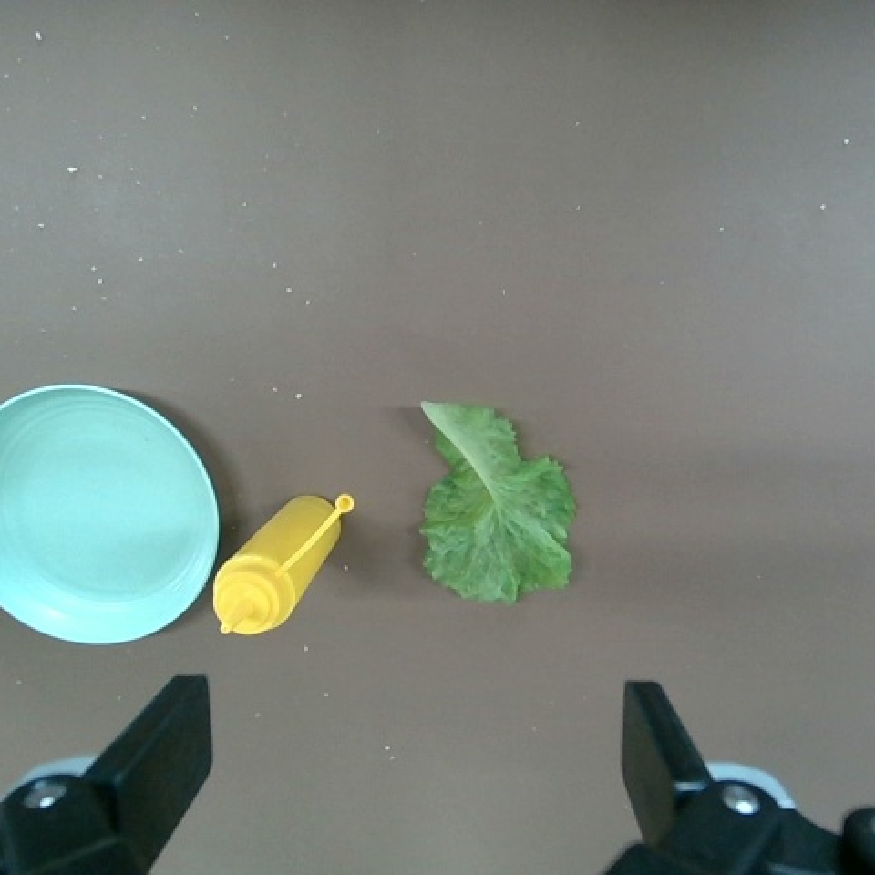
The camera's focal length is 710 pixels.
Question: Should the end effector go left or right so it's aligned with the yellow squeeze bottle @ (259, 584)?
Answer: left

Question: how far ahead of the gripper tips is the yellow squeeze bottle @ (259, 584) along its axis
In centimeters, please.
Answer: 22.3

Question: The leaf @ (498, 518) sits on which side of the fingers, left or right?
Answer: right

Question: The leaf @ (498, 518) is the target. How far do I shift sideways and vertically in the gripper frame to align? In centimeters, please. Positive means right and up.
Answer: 3.5, -3.9

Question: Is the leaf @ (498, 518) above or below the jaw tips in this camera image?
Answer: above

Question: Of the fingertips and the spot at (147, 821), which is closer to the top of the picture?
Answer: the fingertips

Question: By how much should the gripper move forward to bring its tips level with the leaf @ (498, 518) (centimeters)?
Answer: 35.6

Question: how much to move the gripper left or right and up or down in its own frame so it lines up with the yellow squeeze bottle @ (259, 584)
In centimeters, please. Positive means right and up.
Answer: -10.3, -4.6

